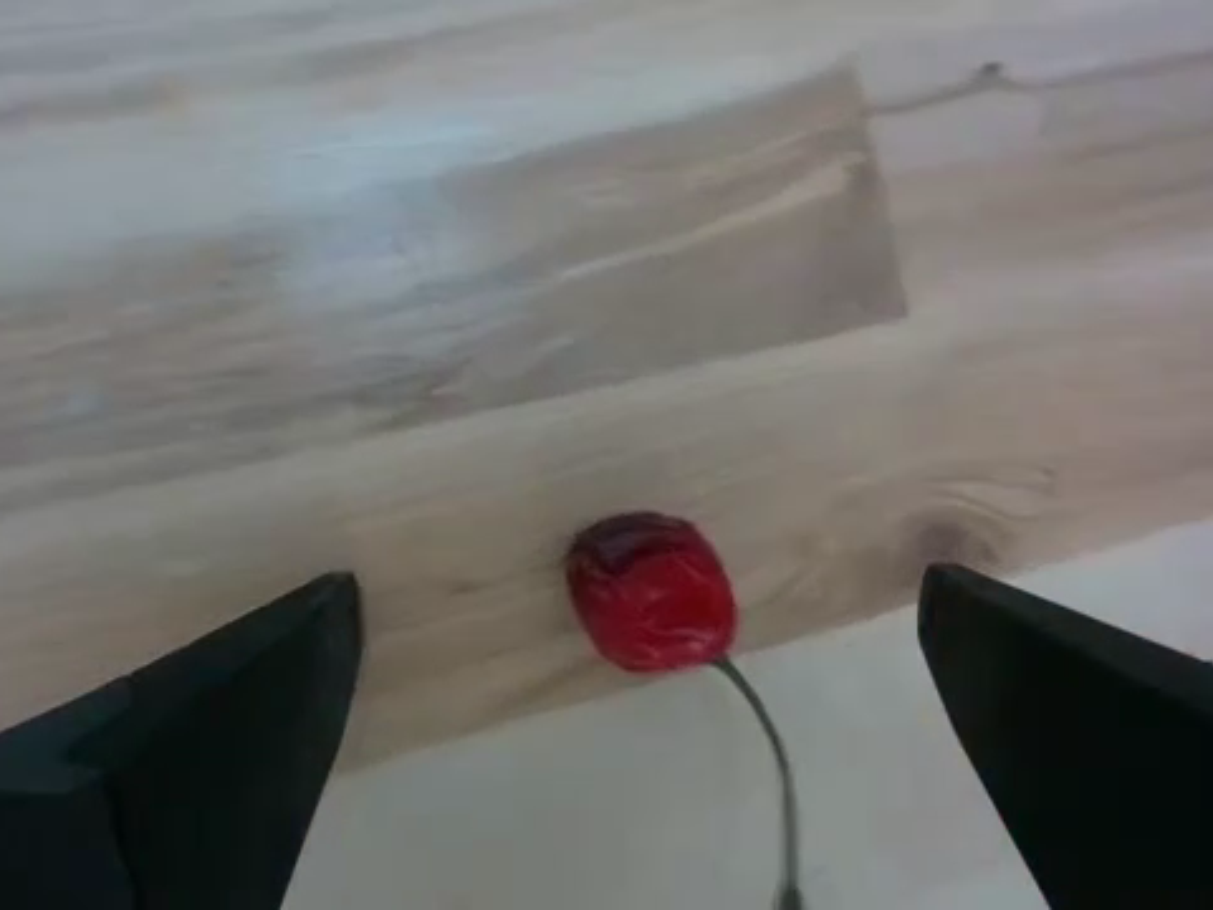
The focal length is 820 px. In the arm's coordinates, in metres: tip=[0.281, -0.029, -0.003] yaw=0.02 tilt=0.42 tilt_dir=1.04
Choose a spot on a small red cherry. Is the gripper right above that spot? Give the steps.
Small red cherry: pixel (648, 595)
Where the gripper would land: (637, 606)
Offset right in the picture ≈ 0.000 m
Offset up in the picture ≈ 0.002 m
Picture right, in the arm's axes = (cos(yaw), sin(yaw)) = (cos(0.02), sin(0.02)) = (1.000, 0.020)
Picture up, in the arm's axes = (-sin(yaw), cos(yaw)) = (-0.020, 1.000)
Move = offset right × picture right + offset up × picture up = 0.000 × (1.000, 0.020) + 0.002 × (-0.020, 1.000) = (0.000, 0.002) m
Goal = tip + move = (0.281, -0.029) + (0.000, 0.002) = (0.281, -0.027) m
Length of the move = √(0.000² + 0.002²) = 0.002 m
Lined up (within 0.02 m)? 0.002 < 0.02, so yes
